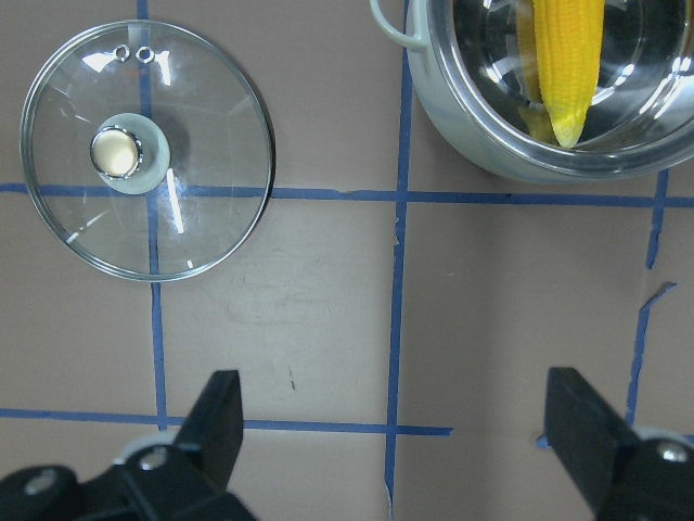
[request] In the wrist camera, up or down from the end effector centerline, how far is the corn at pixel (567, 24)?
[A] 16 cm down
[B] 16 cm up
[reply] [B]
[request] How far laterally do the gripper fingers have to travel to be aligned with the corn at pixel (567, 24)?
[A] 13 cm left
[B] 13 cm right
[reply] [B]
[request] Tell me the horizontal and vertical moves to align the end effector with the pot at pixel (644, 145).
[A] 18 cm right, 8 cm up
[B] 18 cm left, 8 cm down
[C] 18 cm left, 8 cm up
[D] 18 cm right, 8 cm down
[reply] [A]
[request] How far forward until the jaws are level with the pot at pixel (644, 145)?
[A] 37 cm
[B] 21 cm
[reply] [B]
